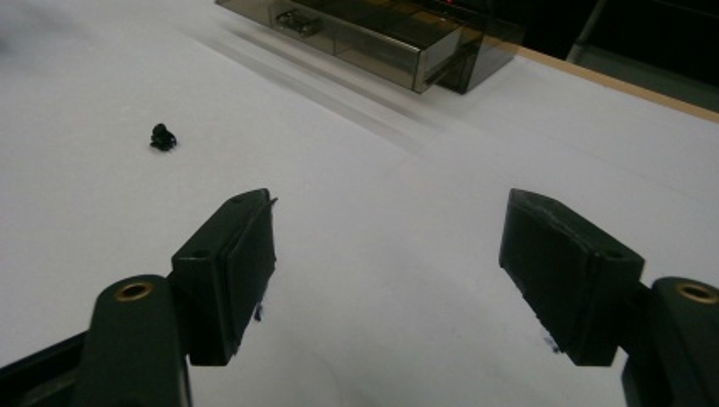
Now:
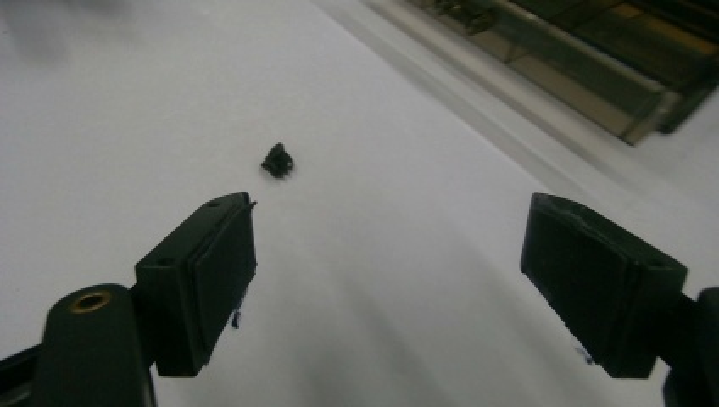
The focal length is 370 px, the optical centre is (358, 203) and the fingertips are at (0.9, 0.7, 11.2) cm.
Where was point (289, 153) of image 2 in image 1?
[170, 131]
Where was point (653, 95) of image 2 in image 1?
[416, 56]
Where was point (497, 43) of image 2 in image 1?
[323, 41]
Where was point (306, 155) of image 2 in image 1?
[186, 133]
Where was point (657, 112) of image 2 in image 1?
[420, 68]
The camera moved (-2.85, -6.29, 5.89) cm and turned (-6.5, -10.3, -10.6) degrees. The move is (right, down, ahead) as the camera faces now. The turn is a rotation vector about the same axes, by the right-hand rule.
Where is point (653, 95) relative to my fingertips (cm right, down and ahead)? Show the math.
Same point in image 1: (416, 56)
Lens distortion: small
Without the rotation = (416, 56) rotated by (6.5, 10.3, 10.6) degrees = (526, 17)
Disparity in x = 526 - 653 = -127 px
Pixels from centre = 526 - 358 = 168 px
Depth = (focal length · move right - pixels from centre · move ahead) / disparity = (370 · (-2.85) - 168 · 5.89) / (-127) = (-1054.5 - 989.52) / (-127) = -2044.02 / (-127) = 16.1 cm
Right of the camera ≈ 13.0 cm
Down from the camera ≈ -4.7 cm
Offset = (right, down, depth) - fingertips = (13.0, -4.7, 16.1) - (0.9, 0.7, 11.2) = (12.1, -5.4, 4.9) cm
Is that point where the fingertips would close? no
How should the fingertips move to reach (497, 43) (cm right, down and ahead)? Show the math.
Same point in image 1: (323, 41)
Lens distortion: small
Without the rotation = (323, 41) rotated by (6.5, 10.3, 10.6) degrees = (426, -11)
Disparity in x = 426 - 497 = -71 px
Pixels from centre = 426 - 358 = 68 px
Depth = (focal length · move right - pixels from centre · move ahead) / disparity = (370 · (-2.85) - 68 · 5.89) / (-71) = (-1054.5 - 400.52) / (-71) = -1455.02 / (-71) = 20.5 cm
Right of the camera = (x - centre x) · depth / focal length = (497 - 358) · 20.5 / 370 = 7.7 cm
Down from the camera = (y - centre y) · depth / focal length = (43 - 203) · 20.5 / 370 = -8.9 cm
Offset = (right, down, depth) - fingertips = (7.7, -8.9, 20.5) - (0.9, 0.7, 11.2) = (6.8, -9.6, 9.3) cm
Is that point where the fingertips would close? no
